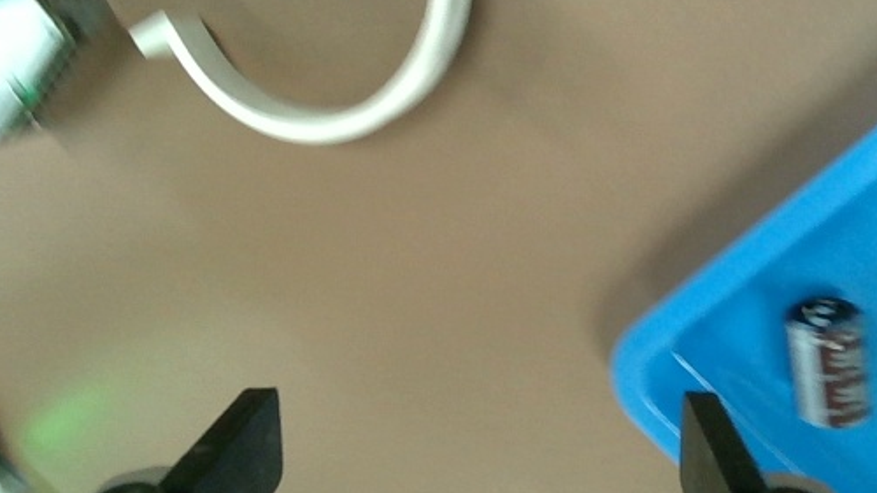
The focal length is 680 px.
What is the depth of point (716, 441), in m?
0.13
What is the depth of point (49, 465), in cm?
51.0
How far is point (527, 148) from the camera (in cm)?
31.5
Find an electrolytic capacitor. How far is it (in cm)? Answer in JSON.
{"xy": [823, 325], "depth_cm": 27.4}
